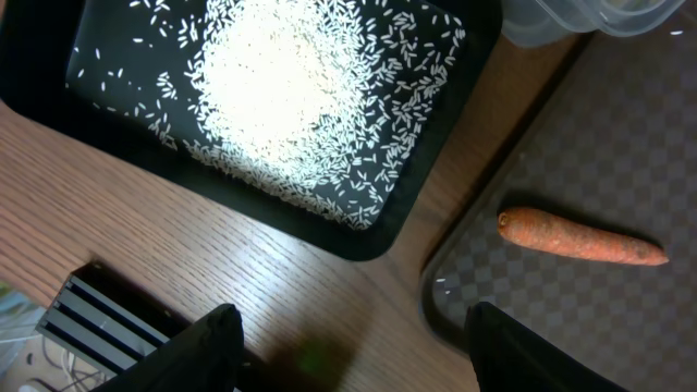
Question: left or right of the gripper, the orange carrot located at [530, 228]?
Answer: right

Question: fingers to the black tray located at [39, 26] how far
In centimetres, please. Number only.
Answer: 27.6

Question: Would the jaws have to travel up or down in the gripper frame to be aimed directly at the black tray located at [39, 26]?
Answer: up

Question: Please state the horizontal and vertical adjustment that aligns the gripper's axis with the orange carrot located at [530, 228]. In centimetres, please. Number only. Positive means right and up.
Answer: (12.2, -5.2)

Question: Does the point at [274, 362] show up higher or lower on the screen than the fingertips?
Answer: Lower

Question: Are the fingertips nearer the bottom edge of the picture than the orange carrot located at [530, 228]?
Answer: Yes

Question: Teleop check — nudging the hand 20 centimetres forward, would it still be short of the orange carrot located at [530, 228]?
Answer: No

